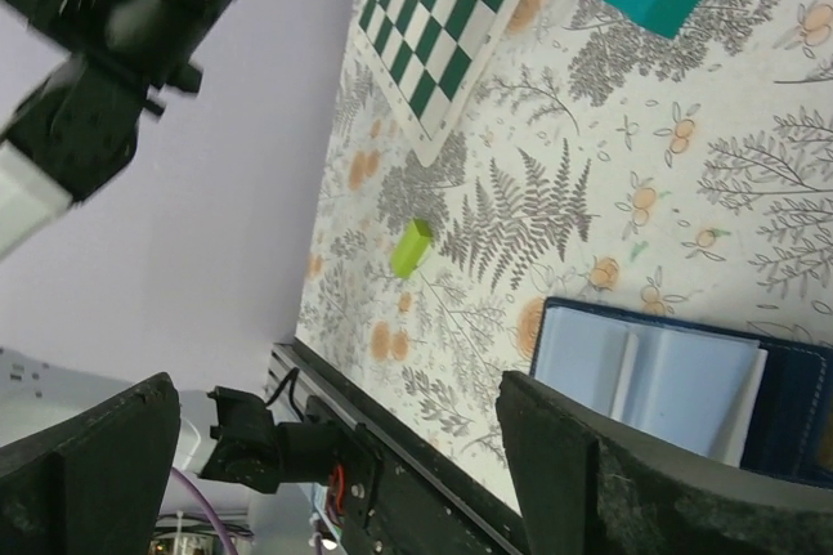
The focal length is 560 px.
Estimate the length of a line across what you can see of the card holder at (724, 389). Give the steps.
True size ≈ 14.5 cm
Opposite edges: (534, 358), (827, 417)
Apparent size = √((827 - 534)² + (417 - 358)²) = 299 px
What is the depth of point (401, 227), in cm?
52.8
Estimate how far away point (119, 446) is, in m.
0.109
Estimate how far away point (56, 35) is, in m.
0.297
